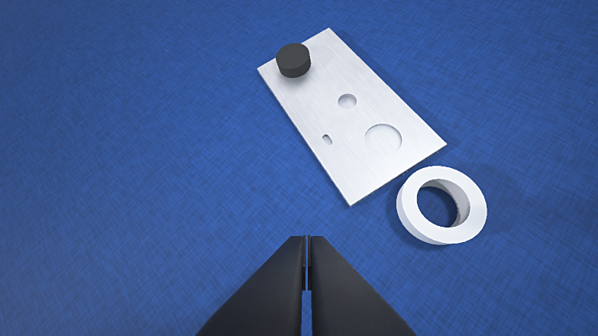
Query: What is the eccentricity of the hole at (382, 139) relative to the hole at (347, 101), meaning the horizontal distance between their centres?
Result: ~4.7 cm
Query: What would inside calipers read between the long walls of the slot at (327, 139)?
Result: ~0.6 cm
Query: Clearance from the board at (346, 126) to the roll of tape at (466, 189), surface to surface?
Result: ~0.6 cm
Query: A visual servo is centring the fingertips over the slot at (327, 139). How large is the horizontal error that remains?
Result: ~8.5 cm
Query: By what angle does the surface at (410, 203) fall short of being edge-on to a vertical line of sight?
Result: ~90 degrees
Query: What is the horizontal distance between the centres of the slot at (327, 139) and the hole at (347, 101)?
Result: ~4.1 cm
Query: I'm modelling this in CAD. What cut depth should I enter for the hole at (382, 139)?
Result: ~0.3 cm
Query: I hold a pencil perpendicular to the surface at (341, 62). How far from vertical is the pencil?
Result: ~0 degrees
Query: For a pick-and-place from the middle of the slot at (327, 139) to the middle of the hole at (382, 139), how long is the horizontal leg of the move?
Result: ~4.5 cm
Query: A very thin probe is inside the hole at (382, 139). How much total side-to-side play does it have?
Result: ~2.9 cm
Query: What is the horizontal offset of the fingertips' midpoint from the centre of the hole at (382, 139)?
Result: ~9.7 cm
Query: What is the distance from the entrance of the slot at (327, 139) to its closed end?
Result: ~0.3 cm
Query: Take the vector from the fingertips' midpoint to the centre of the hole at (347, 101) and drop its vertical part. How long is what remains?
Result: ~12.5 cm
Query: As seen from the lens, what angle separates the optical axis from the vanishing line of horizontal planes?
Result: ~67 degrees
